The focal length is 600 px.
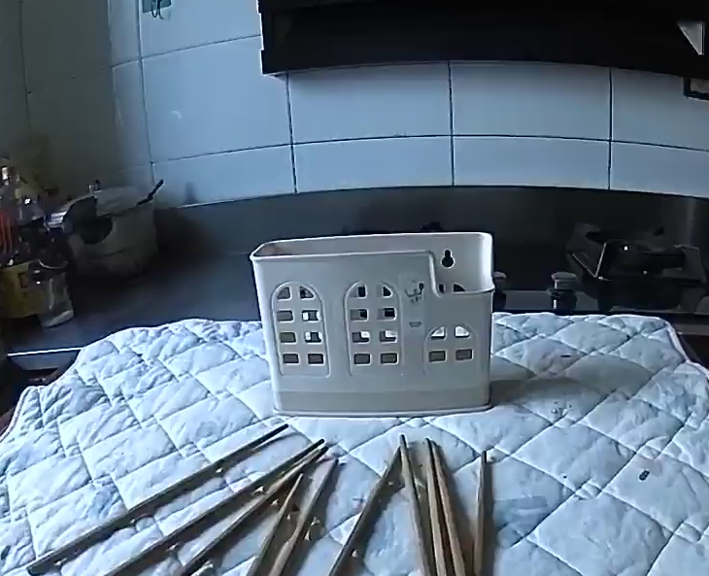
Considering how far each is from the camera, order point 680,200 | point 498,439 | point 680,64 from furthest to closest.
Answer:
point 680,200
point 680,64
point 498,439

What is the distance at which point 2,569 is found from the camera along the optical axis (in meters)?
0.336

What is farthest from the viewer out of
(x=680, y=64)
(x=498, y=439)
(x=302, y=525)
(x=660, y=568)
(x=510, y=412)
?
(x=680, y=64)

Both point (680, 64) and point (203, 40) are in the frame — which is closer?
point (680, 64)

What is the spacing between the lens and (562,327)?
671 mm

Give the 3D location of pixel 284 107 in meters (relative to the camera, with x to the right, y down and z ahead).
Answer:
(-0.151, -0.392, 1.239)

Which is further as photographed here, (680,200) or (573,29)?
(680,200)

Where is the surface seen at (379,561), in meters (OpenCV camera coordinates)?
(0.014, 0.161, 0.328)

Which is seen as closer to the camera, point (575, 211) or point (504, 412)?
point (504, 412)

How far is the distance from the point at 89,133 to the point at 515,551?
1.333 m

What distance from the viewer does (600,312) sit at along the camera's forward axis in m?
0.795

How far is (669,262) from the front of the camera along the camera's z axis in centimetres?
91.5

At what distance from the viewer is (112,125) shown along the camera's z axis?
129.2cm

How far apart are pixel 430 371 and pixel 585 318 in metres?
0.308

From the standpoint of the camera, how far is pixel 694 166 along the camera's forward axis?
1138 mm

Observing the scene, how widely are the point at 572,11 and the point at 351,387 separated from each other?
936 millimetres

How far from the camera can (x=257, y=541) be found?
1.166 ft

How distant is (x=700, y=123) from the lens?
110.9cm

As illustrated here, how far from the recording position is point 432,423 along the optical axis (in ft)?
1.595

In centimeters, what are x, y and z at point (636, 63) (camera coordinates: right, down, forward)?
(53.3, -47.5, 103.8)

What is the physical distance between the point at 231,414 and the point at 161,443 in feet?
0.231

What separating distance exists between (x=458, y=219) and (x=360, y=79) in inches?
14.14

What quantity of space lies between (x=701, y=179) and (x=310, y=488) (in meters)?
1.144
